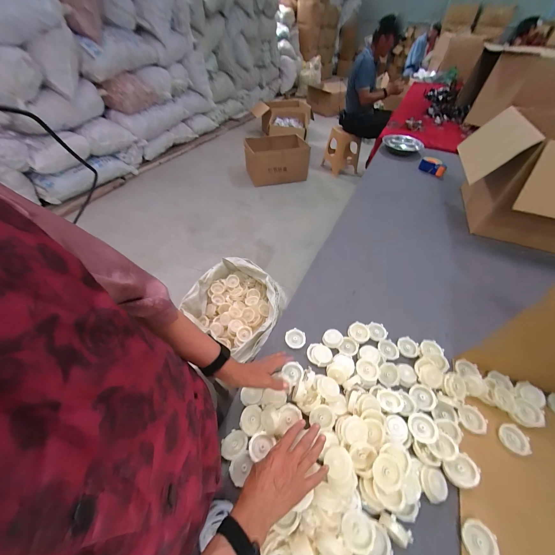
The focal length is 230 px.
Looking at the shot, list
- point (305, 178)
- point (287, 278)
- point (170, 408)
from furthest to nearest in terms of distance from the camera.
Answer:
1. point (305, 178)
2. point (287, 278)
3. point (170, 408)

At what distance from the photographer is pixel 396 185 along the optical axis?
4.614ft

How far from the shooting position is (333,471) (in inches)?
17.75

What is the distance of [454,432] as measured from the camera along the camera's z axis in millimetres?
527

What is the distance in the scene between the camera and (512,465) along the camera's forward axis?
20.18 inches

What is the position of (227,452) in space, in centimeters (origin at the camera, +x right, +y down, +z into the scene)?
(-10.8, 37.5, 50.2)

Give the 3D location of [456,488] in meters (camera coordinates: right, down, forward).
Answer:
(0.370, 0.437, 0.484)

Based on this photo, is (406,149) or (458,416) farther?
(406,149)

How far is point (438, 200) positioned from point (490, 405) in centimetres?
107.4

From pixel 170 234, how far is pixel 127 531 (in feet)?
7.148

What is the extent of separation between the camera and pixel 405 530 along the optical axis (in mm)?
415

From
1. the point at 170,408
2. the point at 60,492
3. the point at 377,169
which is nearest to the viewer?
the point at 60,492

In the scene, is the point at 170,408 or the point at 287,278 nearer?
the point at 170,408

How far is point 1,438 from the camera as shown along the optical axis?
0.394ft

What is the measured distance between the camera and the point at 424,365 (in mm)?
612

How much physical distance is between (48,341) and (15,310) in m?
0.025

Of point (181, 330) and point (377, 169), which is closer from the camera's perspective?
point (181, 330)

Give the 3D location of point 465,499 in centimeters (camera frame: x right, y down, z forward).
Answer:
(38.3, 45.1, 47.5)

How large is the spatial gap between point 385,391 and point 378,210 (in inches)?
47.99

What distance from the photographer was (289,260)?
1766 mm

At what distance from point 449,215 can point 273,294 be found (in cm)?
103.4

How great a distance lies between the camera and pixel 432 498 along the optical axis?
0.462 m

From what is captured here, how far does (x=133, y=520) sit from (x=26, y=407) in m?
0.112
